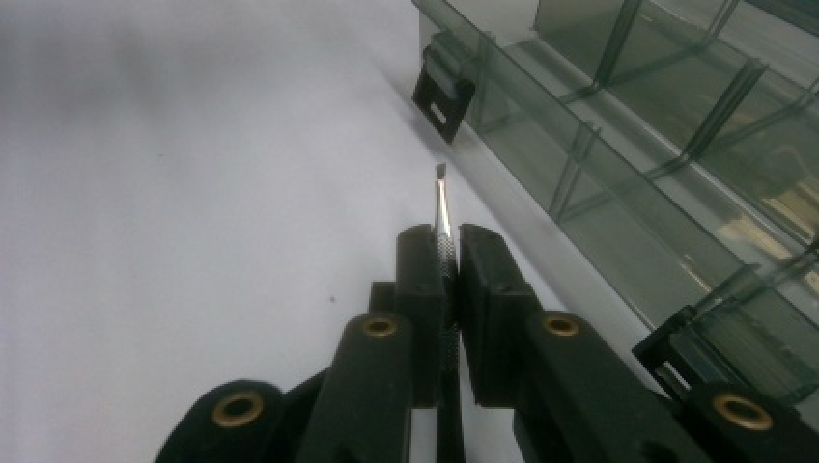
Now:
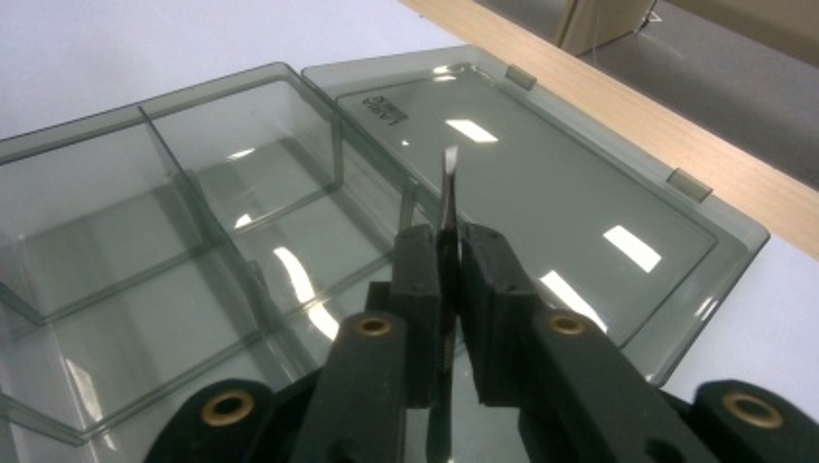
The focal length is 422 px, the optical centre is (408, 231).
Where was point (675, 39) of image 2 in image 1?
out of view
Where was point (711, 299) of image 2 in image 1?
out of view
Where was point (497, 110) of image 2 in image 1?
out of view
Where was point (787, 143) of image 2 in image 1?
out of view
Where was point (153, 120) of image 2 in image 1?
out of view
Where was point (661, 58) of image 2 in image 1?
out of view
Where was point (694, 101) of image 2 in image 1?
out of view
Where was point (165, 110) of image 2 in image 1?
out of view
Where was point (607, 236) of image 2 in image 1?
out of view
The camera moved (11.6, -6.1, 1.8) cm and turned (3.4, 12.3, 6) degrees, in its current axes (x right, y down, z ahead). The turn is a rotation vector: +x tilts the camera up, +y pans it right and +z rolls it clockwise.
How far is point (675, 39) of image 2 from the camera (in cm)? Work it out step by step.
In image 1: out of view, so can't triangulate
Depth ~ 185.0 cm
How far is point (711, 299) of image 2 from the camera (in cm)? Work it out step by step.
In image 1: out of view, so can't triangulate
Depth ~ 18.5 cm
